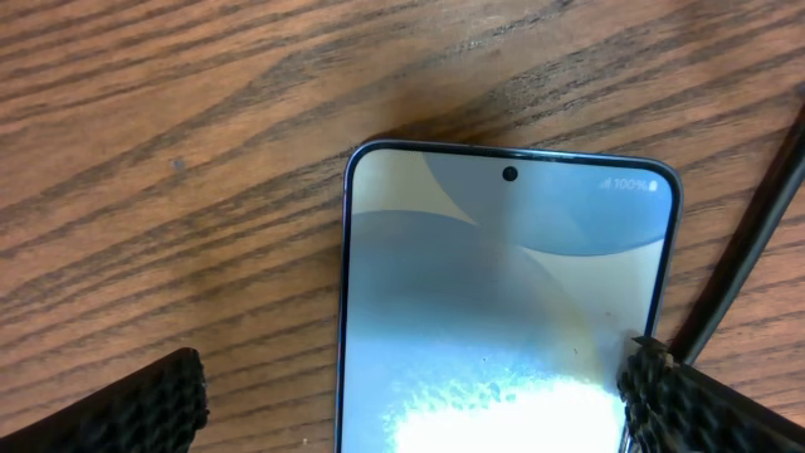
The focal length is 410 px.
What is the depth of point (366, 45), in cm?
9.6
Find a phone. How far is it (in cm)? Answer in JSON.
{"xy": [510, 240], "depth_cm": 9.7}
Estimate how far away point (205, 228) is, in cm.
11.0
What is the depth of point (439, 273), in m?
0.10
